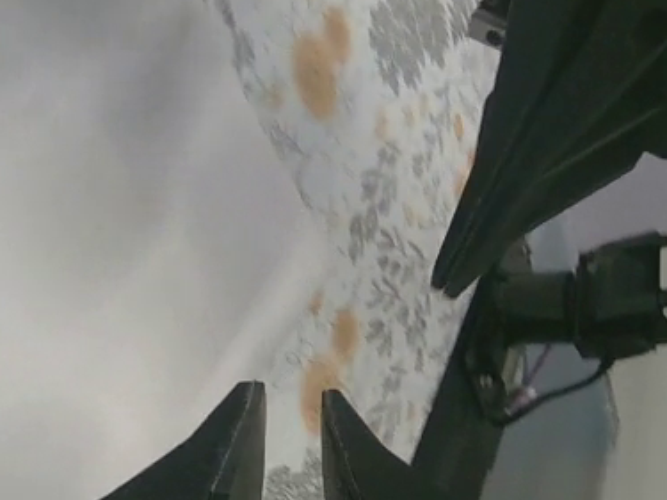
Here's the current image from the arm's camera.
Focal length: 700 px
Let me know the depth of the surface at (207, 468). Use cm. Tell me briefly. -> The z-distance from the camera to the surface at (207, 468) is 9.3 centimetres.
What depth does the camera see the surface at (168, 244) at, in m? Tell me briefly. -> The camera sees the surface at (168, 244) at a depth of 0.276 metres.
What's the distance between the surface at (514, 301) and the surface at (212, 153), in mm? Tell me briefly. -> Going straight from the surface at (514, 301) to the surface at (212, 153) covers 354 millimetres.
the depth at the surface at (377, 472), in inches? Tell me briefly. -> From where the picture was taken, the surface at (377, 472) is about 3.7 inches away.
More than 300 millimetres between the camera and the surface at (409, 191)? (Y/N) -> Y
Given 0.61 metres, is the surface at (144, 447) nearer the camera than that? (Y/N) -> Y
